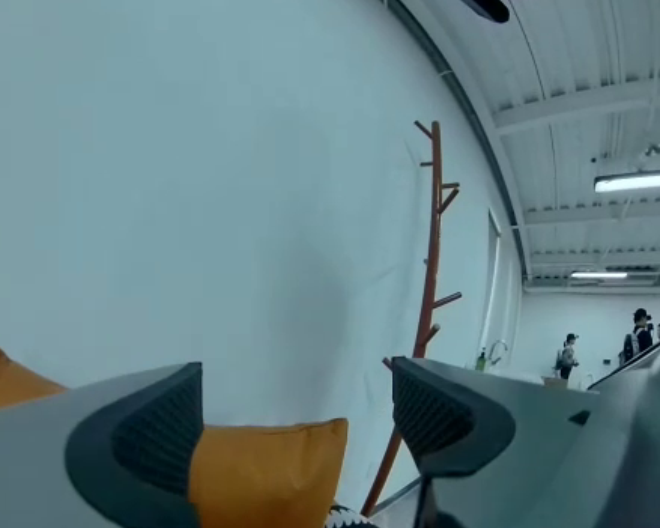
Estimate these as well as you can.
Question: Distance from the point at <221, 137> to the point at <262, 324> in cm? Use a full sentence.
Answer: The Euclidean distance from the point at <262, 324> to the point at <221, 137> measures 38.4 cm.

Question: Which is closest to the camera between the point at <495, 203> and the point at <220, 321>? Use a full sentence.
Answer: Weighing the point at <495, 203> against the point at <220, 321> for camera distance, the nearer is the point at <220, 321>.

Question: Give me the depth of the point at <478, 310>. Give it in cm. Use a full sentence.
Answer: The camera sees the point at <478, 310> at a depth of 150.9 cm.

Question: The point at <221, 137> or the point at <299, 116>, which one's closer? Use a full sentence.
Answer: Between the point at <299, 116> and the point at <221, 137>, the one more in the foreground is the point at <221, 137>.

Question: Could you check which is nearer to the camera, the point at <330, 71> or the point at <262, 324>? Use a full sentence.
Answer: Looking at the point at <330, 71> and the point at <262, 324>, what sits nearer the lens is the point at <262, 324>.

